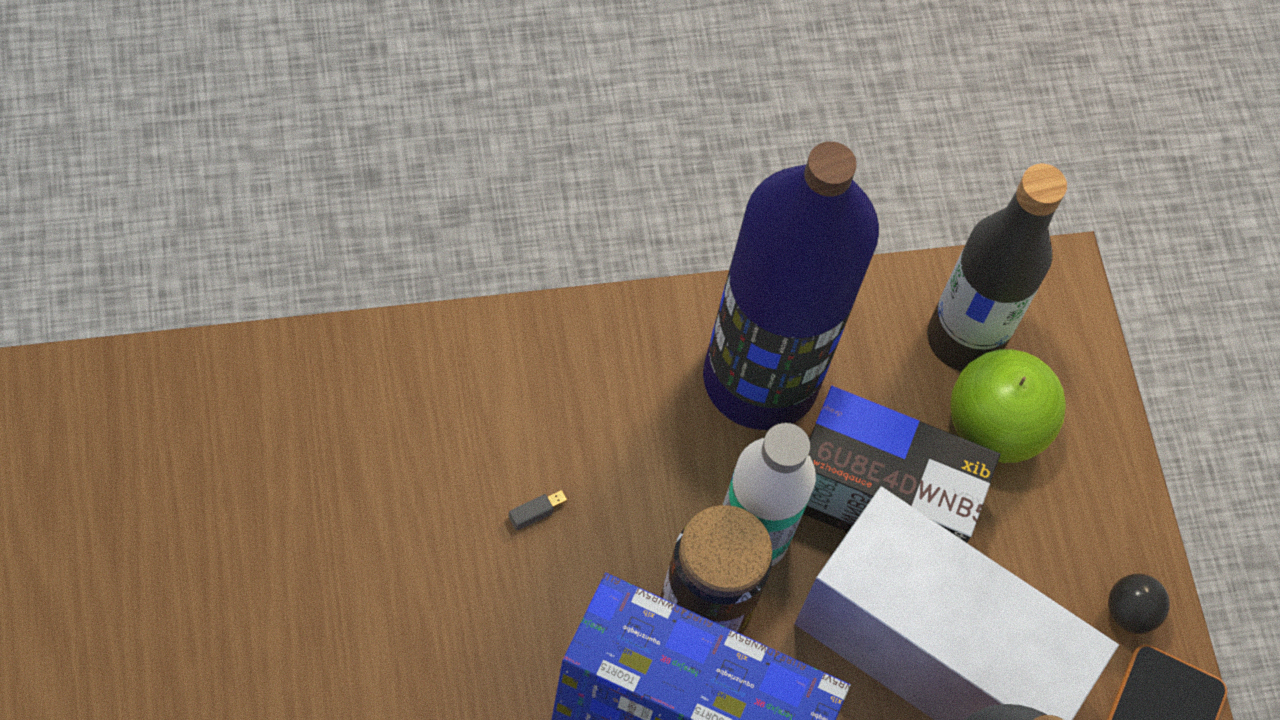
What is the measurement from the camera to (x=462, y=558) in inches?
59.52

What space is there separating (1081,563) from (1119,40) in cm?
110.9

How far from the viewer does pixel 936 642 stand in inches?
55.62

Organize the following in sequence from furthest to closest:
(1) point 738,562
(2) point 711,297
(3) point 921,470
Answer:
(2) point 711,297, (3) point 921,470, (1) point 738,562

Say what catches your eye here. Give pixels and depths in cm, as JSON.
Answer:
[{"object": "ball", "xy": [1138, 603], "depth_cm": 149.9}, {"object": "box", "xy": [947, 621], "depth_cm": 142.0}]

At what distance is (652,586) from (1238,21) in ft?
4.431

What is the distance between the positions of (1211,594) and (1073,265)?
2.252 feet

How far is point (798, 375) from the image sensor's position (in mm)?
1493

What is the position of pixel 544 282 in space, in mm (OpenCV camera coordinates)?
(-102, -83, 2299)

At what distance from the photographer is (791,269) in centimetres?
136.1

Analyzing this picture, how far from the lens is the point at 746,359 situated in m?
1.485

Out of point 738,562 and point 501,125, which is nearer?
point 738,562

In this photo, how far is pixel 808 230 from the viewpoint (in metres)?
1.342

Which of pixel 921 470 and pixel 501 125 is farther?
pixel 501 125

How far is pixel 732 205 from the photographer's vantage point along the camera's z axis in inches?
92.93

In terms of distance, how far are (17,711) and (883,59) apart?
1367mm

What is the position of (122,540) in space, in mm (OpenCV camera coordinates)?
(-361, 126, 1495)

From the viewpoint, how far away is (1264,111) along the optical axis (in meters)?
2.477
